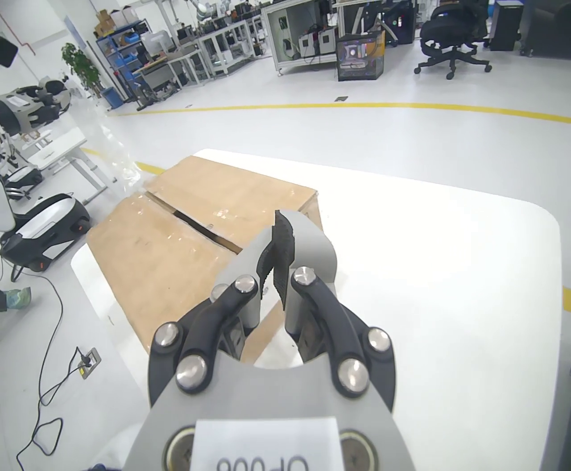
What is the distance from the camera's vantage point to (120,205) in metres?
0.374

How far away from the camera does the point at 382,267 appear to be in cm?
34.5

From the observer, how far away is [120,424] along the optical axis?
30.27 inches

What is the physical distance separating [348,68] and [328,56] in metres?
0.581

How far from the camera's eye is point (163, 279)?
236 millimetres

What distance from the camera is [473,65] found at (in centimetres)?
208.2

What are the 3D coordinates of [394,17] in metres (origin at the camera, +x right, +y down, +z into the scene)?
(1.671, -3.006, 2.871)

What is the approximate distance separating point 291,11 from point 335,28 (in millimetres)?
700

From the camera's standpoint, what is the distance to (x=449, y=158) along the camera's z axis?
4.367ft

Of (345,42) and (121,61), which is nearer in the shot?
(345,42)

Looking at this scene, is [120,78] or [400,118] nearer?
[400,118]

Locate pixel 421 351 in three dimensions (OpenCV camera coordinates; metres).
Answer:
(0.181, 0.163, 0.259)

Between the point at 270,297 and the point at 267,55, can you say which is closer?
the point at 270,297

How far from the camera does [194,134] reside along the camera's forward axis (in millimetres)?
2698

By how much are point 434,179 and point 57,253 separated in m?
2.837

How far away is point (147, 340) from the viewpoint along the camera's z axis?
0.636 ft

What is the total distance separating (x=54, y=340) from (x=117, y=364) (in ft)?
1.865

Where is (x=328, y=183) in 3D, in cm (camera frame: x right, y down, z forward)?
(11.6, -9.8, 51.4)

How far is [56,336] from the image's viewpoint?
115.0 cm

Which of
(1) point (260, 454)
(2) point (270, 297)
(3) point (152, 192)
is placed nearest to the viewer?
(1) point (260, 454)

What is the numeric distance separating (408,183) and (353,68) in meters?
2.717

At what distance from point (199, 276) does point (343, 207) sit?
33.0 cm

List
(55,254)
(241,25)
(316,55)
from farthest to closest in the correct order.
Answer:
(241,25)
(316,55)
(55,254)
